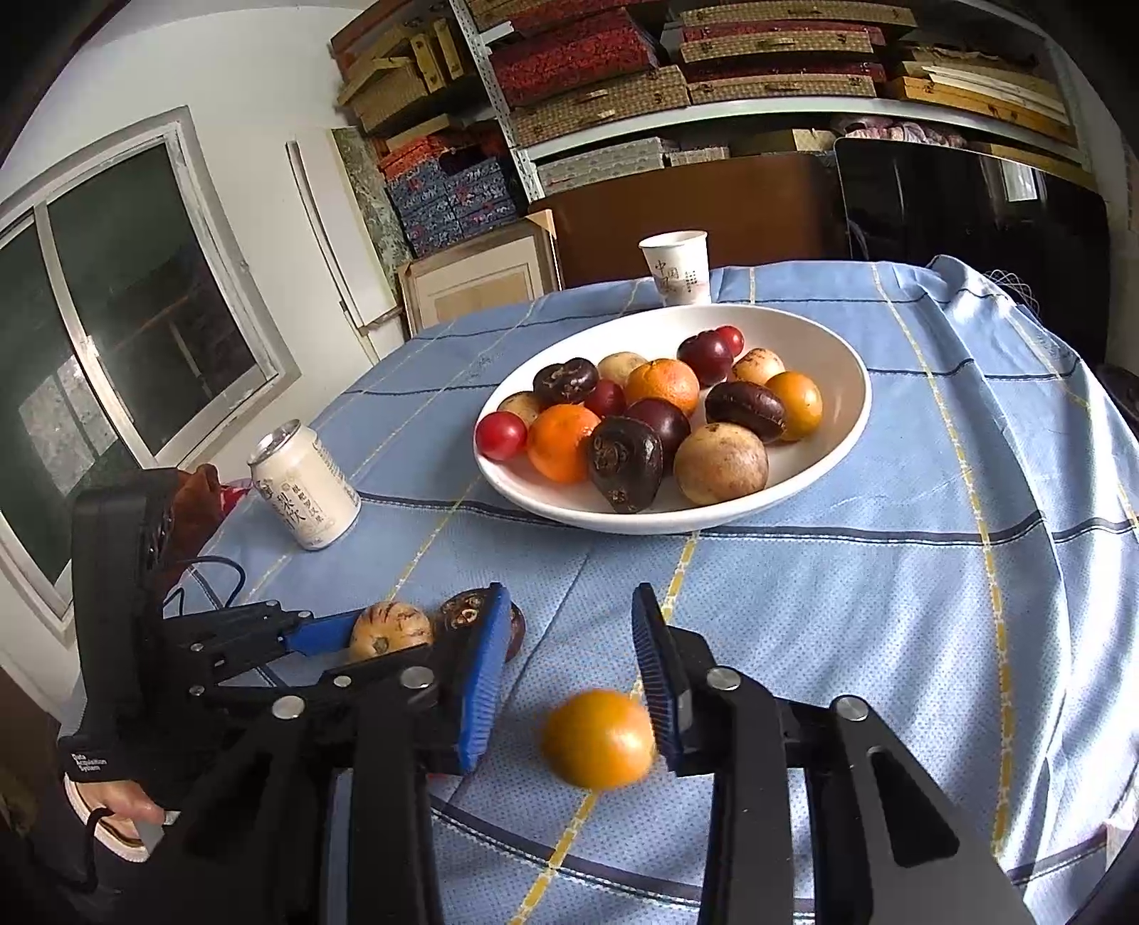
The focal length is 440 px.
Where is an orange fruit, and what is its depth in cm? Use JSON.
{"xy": [599, 736], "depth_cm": 12.1}
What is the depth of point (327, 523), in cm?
29.2
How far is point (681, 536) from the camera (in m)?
0.215
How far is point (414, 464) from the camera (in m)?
0.356
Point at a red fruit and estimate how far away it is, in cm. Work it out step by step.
Position in the image: (500, 435)
Opposite edges: (500, 411), (500, 460)
Apparent span = 460 − 411 = 49 px
Physical span ≈ 2.9 cm
Depth = focal length × physical span ÷ apparent span = 440 × 2.9 ÷ 49 = 26.0 cm
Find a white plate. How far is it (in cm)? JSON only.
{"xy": [809, 348], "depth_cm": 27.0}
